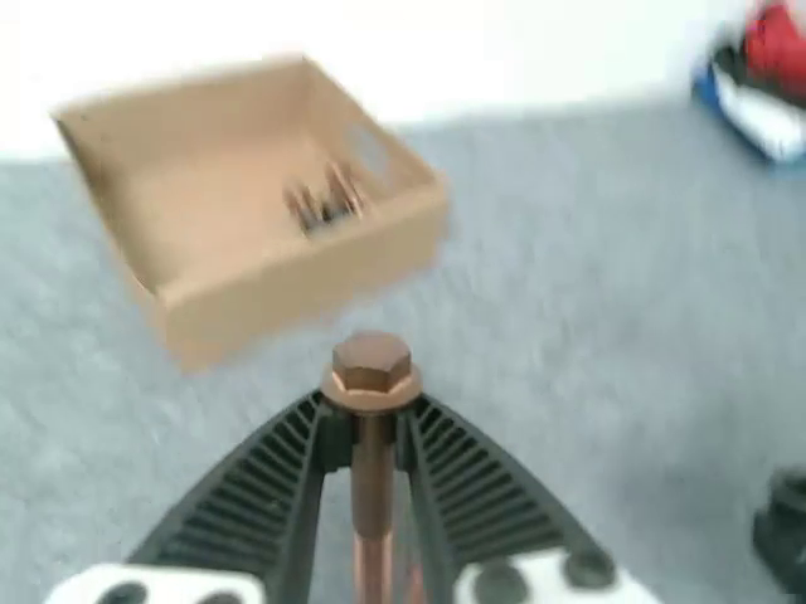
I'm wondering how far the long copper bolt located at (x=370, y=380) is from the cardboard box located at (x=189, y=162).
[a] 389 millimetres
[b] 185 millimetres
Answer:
[a] 389 millimetres
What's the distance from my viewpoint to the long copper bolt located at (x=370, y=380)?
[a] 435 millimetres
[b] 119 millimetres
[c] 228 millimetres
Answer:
[b] 119 millimetres
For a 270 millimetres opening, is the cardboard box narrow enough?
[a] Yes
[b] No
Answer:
[a] Yes
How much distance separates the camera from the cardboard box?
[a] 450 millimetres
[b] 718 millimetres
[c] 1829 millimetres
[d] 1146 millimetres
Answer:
[a] 450 millimetres
